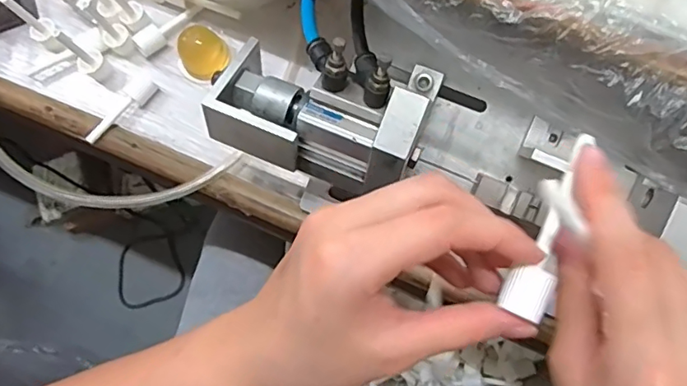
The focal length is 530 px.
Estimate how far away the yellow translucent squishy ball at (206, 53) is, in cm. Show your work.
Edges: (202, 25), (202, 81)
Actual size ≈ 4.3 cm
Apparent size = 81 - 25 = 56 px
Depth = focal length * actual size / apparent size = 530 * 4.3 / 56 = 40.7 cm
